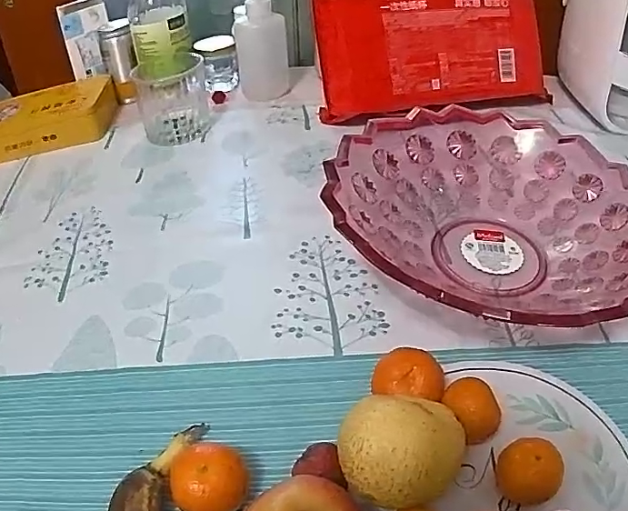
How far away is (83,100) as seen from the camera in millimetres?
630

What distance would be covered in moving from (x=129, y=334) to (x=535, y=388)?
29.7 cm

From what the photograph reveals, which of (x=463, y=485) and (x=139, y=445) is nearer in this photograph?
(x=463, y=485)

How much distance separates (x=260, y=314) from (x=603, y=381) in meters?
0.258

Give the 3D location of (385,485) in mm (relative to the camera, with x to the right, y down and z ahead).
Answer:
(35, 111, 254)

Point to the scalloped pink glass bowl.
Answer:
[498, 214]

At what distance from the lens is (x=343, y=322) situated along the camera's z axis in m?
0.403

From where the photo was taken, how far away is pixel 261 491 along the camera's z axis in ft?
1.007

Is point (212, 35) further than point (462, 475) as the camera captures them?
Yes

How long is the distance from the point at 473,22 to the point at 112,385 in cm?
53.0

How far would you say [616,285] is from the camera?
0.368m

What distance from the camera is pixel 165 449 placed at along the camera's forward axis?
31.2cm

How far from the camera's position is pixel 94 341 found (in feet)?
1.313

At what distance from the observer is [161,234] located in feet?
1.611

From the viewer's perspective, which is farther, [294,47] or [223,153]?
[294,47]

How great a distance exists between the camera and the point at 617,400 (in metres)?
0.343

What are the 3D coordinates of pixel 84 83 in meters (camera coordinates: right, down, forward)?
(-0.295, -0.239, 0.672)

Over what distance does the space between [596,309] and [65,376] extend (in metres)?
0.372
